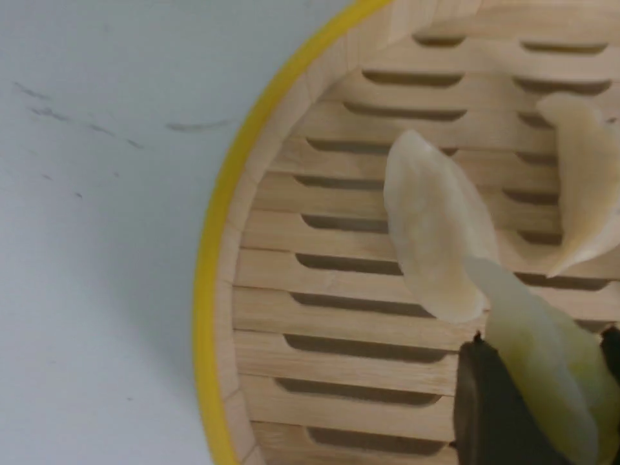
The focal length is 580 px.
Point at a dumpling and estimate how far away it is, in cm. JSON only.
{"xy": [601, 163], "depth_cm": 18.4}
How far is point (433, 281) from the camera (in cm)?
17.9
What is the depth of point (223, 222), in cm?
17.0
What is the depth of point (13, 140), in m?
0.247
